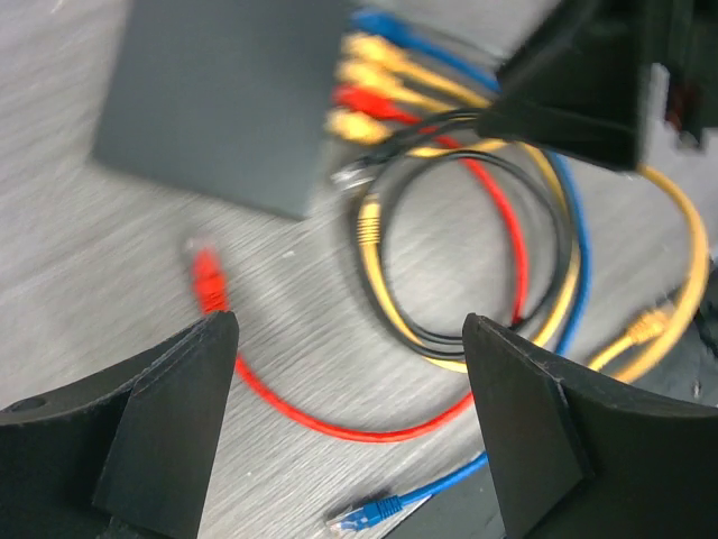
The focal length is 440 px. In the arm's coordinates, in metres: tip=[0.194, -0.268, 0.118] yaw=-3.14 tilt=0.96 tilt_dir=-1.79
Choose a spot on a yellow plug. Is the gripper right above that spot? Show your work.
Yellow plug: pixel (357, 128)
Spot straight below the gripper: (299, 313)
Offset right in the picture ~ 0.026 m
Offset up in the picture ~ 0.098 m
Picture right, in the arm's axes = (cos(yaw), sin(yaw)) = (cos(-3.14), sin(-3.14)) = (-1.000, -0.002)
Picture up, in the arm's axes = (-sin(yaw), cos(yaw)) = (0.002, -1.000)
Move = offset right * picture right + offset up * picture up = 0.026 * (-1.000, -0.002) + 0.098 * (0.002, -1.000) = (-0.026, -0.098) m
New position = tip + move = (0.194, -0.268) + (-0.026, -0.098) = (0.168, -0.366) m
Length of the move = sqrt((-0.026)**2 + (-0.098)**2) = 0.101 m
Lined up (within 0.02 m)? 0.101 >= 0.02, so no
